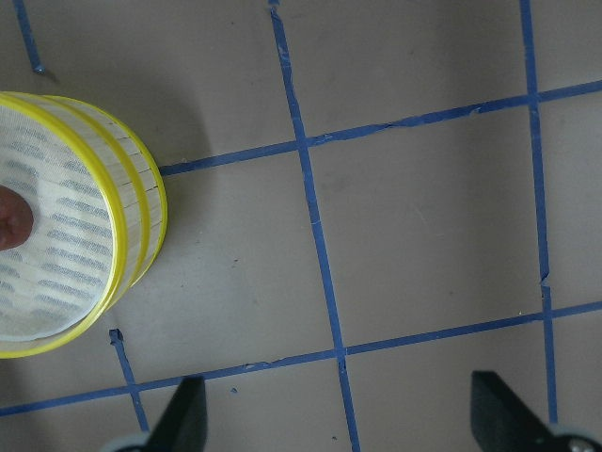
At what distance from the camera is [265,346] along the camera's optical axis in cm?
50.2

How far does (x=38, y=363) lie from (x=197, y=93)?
359mm

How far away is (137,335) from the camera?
49.8 centimetres

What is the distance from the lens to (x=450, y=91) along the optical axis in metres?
0.44

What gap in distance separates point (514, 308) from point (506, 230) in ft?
0.30

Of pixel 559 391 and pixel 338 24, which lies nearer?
pixel 338 24

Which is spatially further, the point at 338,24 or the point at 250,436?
the point at 250,436

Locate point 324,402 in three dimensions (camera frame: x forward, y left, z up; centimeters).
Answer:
(51.7, -2.5, -20.8)

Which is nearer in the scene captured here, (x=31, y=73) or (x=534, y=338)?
(x=31, y=73)

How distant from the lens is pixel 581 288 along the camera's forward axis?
0.49 m

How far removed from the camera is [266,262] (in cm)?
48.2

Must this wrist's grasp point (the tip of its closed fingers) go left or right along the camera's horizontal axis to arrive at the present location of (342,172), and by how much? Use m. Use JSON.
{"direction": "right", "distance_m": 0.030}

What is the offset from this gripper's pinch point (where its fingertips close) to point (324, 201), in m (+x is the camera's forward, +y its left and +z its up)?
(0.308, -0.012, 0.084)

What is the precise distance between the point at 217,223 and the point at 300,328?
15.1 cm

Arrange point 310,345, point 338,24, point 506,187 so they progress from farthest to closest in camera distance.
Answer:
1. point 310,345
2. point 506,187
3. point 338,24

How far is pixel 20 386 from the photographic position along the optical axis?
1.669 feet

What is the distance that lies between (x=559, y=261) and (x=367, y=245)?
21.5 centimetres

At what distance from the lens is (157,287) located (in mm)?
487

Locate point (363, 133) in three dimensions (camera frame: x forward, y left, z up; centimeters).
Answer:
(45.3, -6.3, 9.6)

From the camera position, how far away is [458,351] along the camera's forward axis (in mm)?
505

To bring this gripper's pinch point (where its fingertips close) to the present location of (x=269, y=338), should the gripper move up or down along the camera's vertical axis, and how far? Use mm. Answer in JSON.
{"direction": "down", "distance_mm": 71}

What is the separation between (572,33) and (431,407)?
0.43 m

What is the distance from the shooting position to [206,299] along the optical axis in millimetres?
490

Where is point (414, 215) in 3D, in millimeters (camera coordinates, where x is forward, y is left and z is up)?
(471, -120, 12)

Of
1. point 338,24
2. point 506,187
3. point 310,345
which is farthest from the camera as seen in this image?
point 310,345

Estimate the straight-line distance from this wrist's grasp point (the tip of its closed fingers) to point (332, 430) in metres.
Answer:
0.41

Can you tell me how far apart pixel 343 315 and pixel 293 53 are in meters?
0.29
